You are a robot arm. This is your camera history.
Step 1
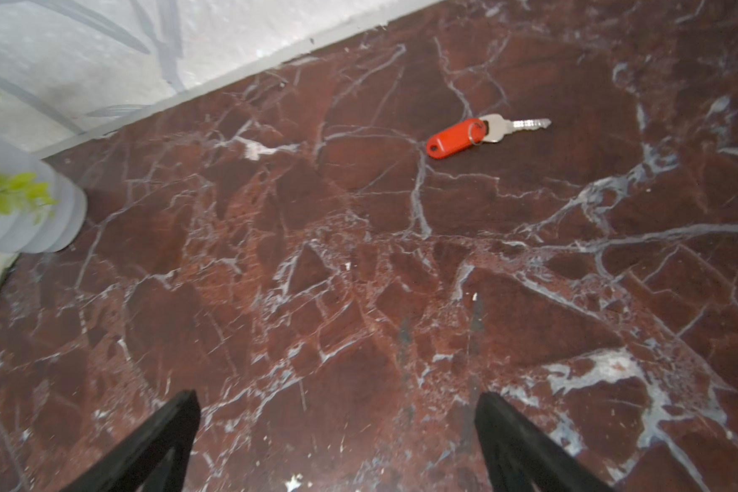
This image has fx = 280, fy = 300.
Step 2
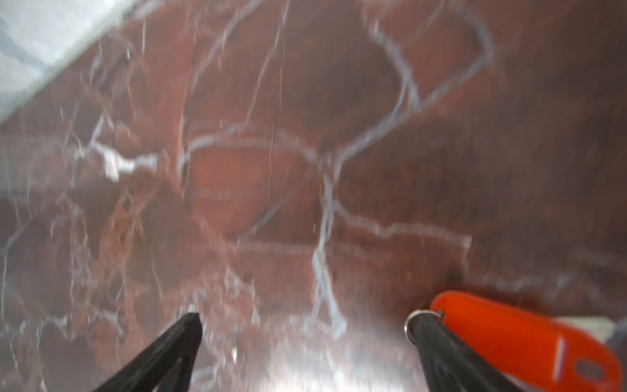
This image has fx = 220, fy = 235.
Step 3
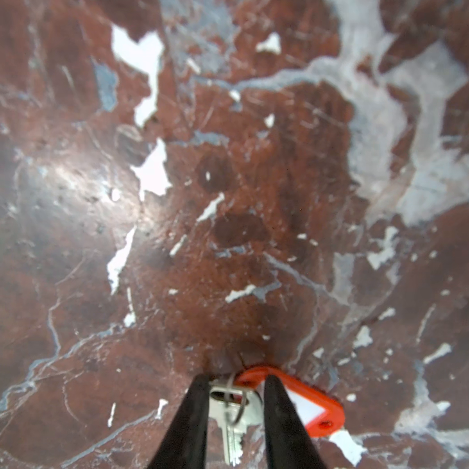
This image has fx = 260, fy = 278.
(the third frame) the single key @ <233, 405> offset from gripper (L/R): Right 1 mm.
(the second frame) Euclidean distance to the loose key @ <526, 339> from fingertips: 78 mm.
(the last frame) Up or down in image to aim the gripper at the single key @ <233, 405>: Down.
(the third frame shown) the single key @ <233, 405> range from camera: 99 mm.
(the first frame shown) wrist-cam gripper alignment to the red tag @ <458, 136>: Right 110 mm; up 54 mm.
